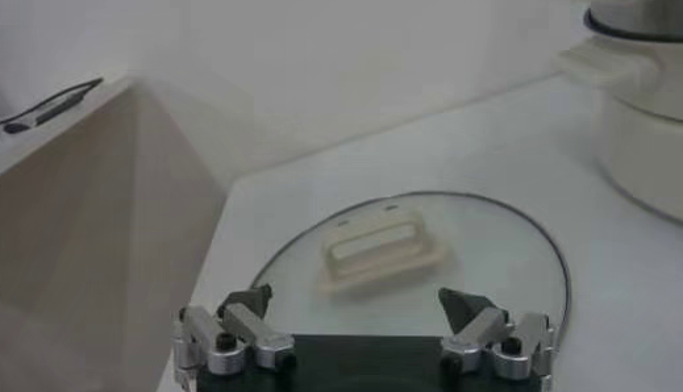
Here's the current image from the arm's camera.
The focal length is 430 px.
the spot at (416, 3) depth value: 57.7cm.
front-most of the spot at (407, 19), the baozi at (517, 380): Not in this picture.
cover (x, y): (483, 261)
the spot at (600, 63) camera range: 30.6cm.
